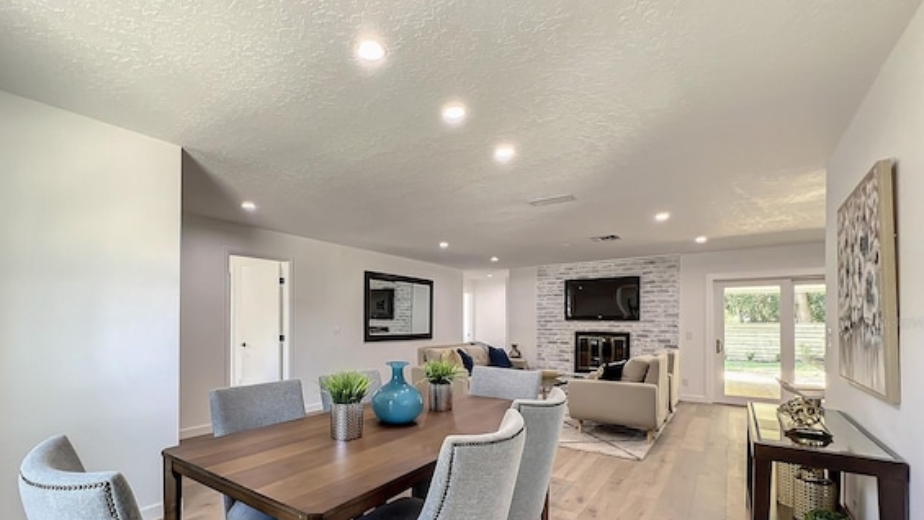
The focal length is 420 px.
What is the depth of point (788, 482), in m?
2.572
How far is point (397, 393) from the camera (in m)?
1.936
